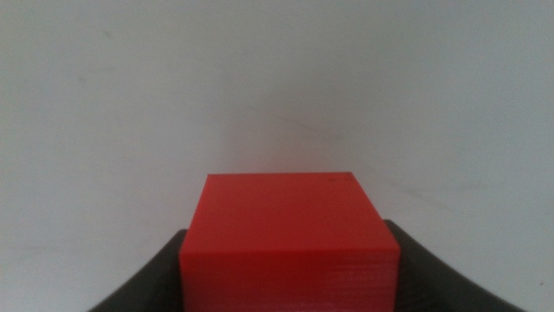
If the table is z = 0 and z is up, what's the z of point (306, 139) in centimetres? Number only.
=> 0.0
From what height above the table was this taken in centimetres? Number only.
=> 15.4
